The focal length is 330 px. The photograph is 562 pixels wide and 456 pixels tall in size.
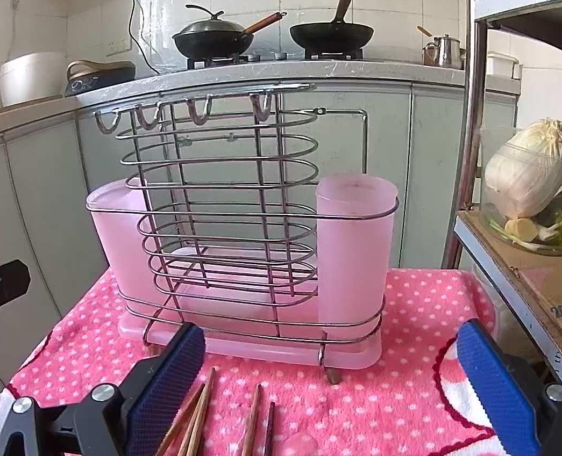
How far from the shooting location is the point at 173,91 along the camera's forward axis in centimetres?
94.7

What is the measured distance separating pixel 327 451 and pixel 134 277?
0.759ft

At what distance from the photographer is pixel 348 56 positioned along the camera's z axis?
3.603ft

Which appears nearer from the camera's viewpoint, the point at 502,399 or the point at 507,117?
the point at 502,399

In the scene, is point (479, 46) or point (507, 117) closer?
point (479, 46)

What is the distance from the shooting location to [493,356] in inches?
3.04

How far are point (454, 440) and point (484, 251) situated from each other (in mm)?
314

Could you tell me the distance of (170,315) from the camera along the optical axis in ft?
1.031

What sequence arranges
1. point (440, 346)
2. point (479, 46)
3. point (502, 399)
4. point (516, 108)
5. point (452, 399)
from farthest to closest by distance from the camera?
point (516, 108), point (479, 46), point (440, 346), point (452, 399), point (502, 399)

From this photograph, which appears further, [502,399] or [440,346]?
[440,346]

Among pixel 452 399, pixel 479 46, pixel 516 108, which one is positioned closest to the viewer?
pixel 452 399

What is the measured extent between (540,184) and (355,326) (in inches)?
13.06

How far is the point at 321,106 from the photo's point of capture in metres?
0.929

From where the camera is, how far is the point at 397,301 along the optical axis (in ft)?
1.161

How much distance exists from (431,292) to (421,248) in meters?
0.812

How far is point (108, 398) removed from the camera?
0.069 metres

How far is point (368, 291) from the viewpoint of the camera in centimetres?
24.2

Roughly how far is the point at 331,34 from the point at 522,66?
66.2 cm

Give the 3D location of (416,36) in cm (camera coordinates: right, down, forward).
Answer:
(59.3, -89.7, 124.8)

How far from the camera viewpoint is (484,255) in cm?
41.9

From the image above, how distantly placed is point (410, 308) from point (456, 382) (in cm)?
11.1

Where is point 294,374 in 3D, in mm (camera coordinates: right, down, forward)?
(9, 135, 284)

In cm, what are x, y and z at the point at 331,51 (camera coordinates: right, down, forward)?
(16.6, -65.2, 108.5)
